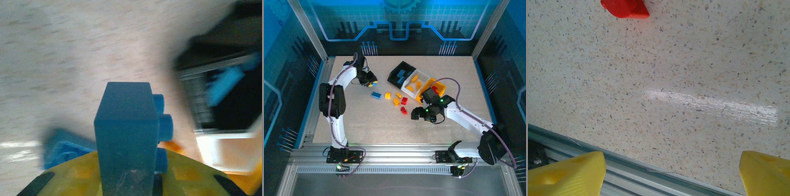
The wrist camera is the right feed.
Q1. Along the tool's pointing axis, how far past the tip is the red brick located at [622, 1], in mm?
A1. 91 mm.

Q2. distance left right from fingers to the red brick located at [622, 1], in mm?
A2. 40 mm to the left.

